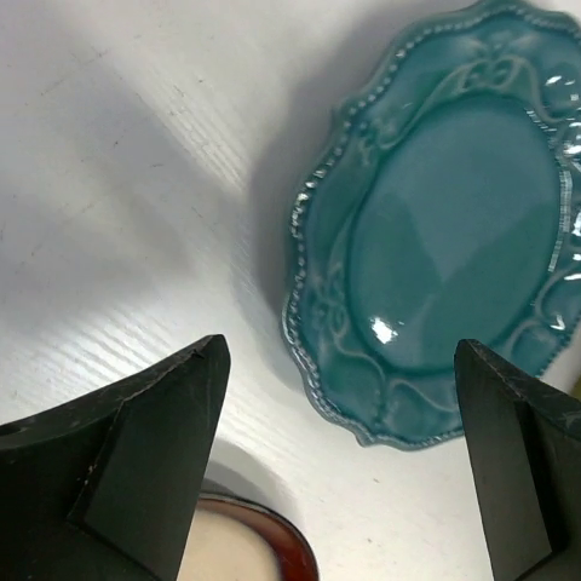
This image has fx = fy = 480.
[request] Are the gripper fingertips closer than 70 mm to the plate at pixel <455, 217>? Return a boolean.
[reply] False
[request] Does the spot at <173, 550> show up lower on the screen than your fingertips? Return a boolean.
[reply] True
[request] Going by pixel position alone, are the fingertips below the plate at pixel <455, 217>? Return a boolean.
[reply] True
